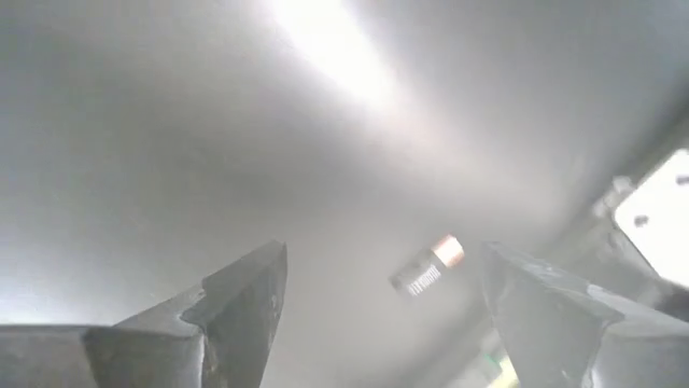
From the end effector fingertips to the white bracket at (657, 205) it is 17.8 cm.
